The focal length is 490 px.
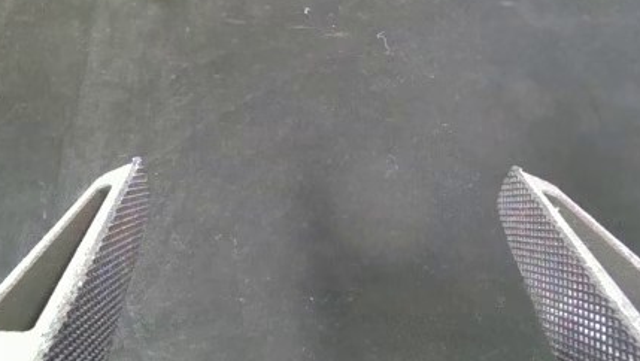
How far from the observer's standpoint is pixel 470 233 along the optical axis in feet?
0.69

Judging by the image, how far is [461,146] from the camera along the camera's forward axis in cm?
22.6

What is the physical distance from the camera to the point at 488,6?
259 millimetres

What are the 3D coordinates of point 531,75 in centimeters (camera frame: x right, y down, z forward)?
(10.1, -5.0, 24.2)

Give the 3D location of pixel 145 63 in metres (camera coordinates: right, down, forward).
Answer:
(-0.088, -0.059, 0.241)

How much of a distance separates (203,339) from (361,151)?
107 millimetres

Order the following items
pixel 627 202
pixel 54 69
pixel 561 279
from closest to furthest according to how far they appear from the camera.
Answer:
pixel 561 279, pixel 627 202, pixel 54 69

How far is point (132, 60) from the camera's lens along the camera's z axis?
0.793ft

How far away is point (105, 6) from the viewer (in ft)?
0.85

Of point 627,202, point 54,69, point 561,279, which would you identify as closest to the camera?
point 561,279

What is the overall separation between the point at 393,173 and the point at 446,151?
27 millimetres

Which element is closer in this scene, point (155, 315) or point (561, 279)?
point (561, 279)

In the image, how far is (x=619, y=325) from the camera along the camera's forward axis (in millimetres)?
86

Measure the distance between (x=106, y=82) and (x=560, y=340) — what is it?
0.22 metres

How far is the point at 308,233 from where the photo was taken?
8.16 inches

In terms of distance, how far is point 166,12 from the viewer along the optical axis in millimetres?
255

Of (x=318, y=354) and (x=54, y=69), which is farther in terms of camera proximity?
(x=54, y=69)

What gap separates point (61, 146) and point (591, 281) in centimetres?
21.7

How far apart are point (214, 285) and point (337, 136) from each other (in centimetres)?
8.7

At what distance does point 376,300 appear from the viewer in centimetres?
19.6

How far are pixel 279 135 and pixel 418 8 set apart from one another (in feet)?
0.34

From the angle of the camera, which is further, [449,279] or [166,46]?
[166,46]

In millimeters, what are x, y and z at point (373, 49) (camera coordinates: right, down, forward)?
(26, -65, 248)
